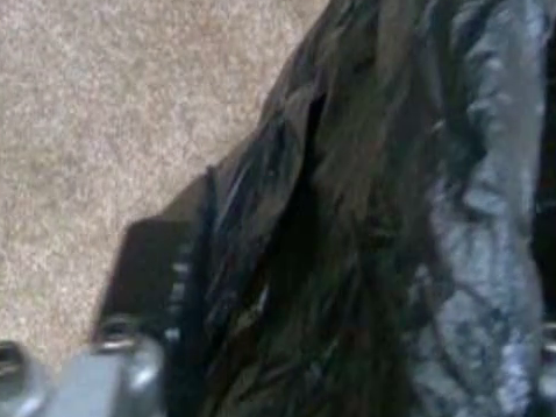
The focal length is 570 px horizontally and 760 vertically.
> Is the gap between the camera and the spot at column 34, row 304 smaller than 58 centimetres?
yep
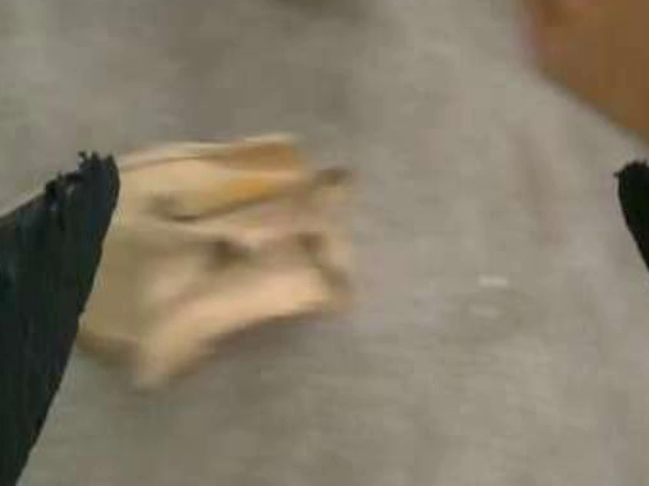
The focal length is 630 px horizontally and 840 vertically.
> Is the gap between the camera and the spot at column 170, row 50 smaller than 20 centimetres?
nope
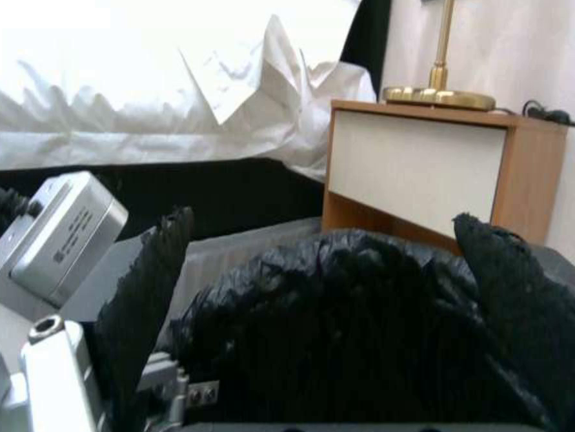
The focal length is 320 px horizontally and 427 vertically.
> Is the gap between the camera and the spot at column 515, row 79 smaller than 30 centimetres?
nope
